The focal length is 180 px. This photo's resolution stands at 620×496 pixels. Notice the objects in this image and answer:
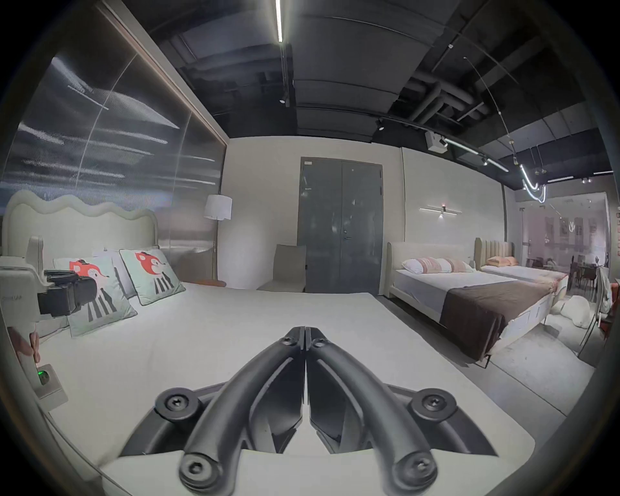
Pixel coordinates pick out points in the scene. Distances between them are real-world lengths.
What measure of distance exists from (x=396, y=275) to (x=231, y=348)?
2.647 meters

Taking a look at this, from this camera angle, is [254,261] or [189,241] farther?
[254,261]

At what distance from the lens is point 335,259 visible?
117.27 inches

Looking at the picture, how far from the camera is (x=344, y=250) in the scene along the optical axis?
297.9 centimetres

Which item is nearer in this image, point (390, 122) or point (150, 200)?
point (150, 200)

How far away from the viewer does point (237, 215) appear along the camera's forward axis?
2.842 metres

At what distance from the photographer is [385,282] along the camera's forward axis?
116.72 inches

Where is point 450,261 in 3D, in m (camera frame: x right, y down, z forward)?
(2.378, 0.204, 2.516)

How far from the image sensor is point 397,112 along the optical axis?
9.027 feet

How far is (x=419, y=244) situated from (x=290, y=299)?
261.0 centimetres

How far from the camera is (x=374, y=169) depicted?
293.3cm

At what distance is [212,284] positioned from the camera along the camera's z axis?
1871mm

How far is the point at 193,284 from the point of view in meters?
1.325

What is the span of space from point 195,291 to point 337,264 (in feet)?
7.326

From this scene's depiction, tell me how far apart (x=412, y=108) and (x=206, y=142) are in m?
3.700

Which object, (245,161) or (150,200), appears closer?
(150,200)

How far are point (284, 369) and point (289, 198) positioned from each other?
297.5cm

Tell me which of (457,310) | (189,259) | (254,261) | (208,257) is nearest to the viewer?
(457,310)

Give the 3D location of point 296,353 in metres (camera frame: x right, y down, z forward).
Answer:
(-0.007, 0.053, 0.083)

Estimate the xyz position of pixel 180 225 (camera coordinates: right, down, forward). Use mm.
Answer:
(-1573, -284, 1849)

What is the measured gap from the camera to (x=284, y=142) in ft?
9.338

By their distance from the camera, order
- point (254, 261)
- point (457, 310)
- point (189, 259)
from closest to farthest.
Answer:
point (457, 310), point (189, 259), point (254, 261)

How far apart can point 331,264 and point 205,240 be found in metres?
2.029
